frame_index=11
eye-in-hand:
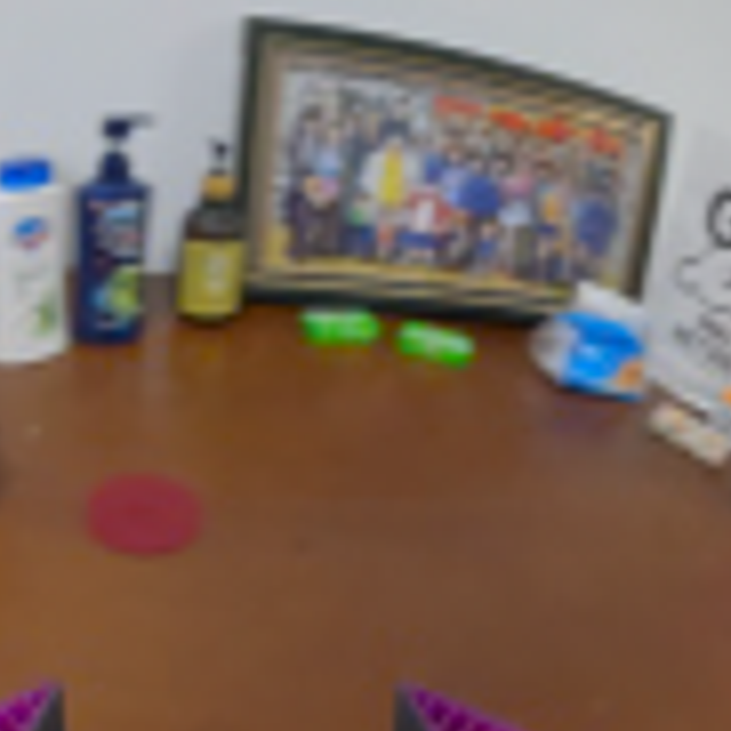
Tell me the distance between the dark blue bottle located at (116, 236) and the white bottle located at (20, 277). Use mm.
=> 104
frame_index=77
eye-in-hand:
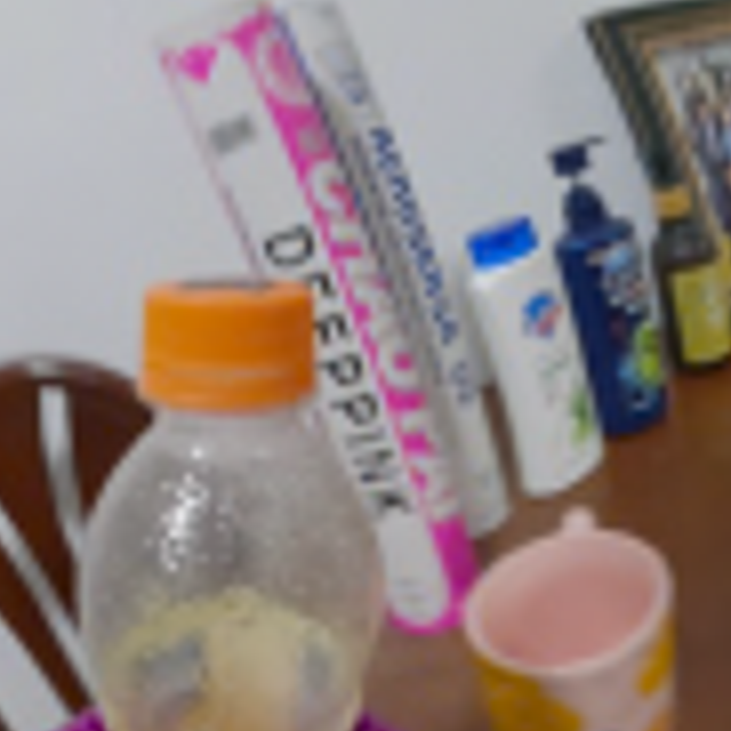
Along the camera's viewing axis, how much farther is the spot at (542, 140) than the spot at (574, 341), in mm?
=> 191
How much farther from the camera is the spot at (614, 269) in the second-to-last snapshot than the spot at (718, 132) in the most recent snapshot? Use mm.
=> 337
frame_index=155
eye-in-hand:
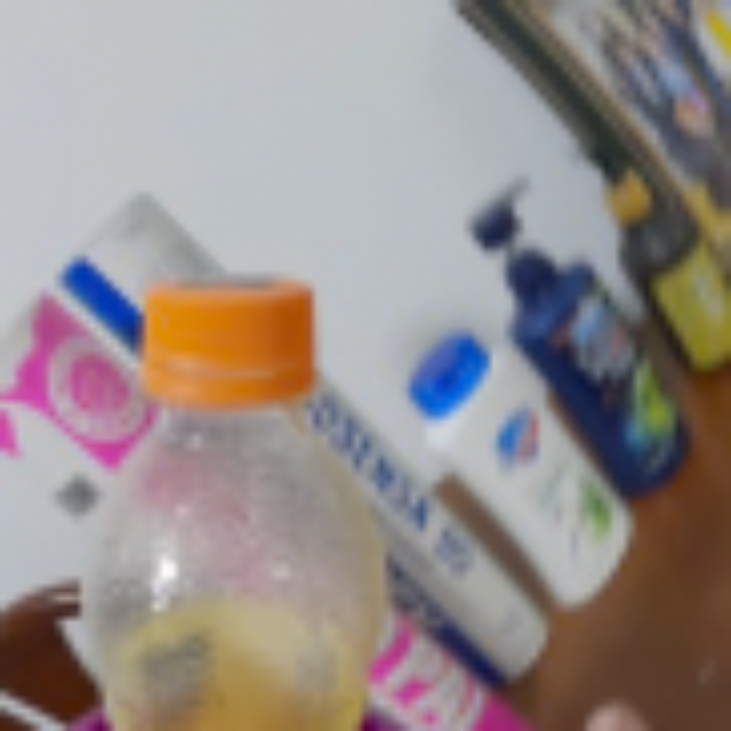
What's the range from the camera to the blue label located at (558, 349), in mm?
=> 451
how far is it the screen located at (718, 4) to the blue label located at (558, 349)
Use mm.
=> 413
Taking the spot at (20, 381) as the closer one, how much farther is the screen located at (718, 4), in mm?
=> 283
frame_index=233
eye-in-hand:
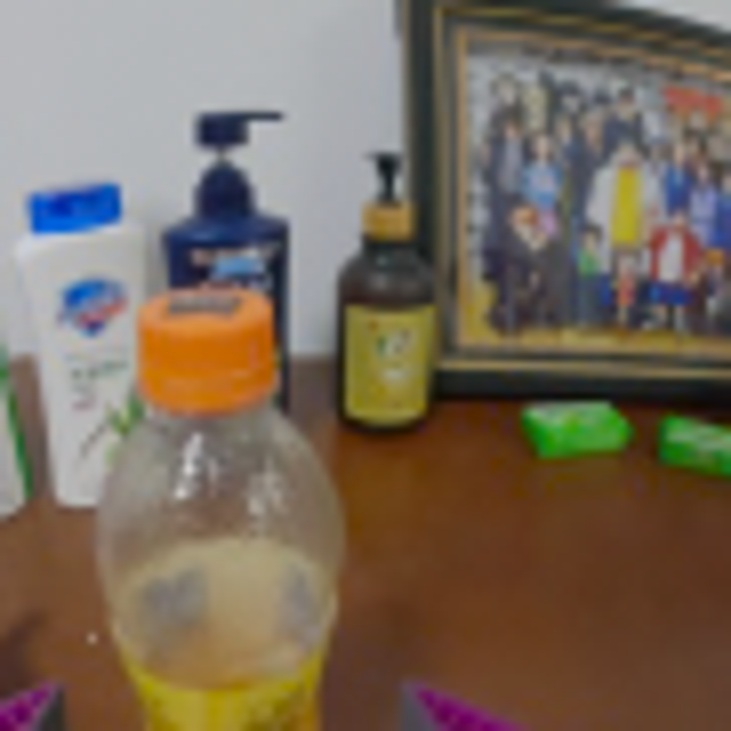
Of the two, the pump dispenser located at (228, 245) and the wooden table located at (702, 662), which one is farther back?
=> pump dispenser
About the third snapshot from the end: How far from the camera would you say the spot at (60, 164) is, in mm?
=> 726
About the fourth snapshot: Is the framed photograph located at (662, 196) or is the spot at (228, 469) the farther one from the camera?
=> framed photograph located at (662, 196)
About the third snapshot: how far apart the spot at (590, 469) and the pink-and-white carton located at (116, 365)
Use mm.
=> 325
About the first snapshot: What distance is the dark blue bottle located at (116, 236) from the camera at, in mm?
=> 658
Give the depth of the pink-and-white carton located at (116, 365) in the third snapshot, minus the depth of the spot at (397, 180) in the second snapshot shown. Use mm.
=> -168
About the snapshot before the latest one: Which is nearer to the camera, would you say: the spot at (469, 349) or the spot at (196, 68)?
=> spot at (469, 349)
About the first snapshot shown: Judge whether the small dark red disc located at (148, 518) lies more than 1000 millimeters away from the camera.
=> No
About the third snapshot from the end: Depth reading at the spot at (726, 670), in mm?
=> 315
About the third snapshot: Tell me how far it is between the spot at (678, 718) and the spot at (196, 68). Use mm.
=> 622
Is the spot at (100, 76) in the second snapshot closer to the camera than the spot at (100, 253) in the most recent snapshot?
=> No
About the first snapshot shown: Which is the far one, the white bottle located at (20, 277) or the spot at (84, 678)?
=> white bottle located at (20, 277)
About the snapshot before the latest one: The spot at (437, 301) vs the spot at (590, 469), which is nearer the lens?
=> spot at (590, 469)
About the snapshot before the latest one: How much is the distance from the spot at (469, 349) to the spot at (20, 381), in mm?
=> 265
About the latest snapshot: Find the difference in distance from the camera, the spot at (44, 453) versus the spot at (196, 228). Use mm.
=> 71
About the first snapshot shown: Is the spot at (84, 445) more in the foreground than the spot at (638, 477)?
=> Yes
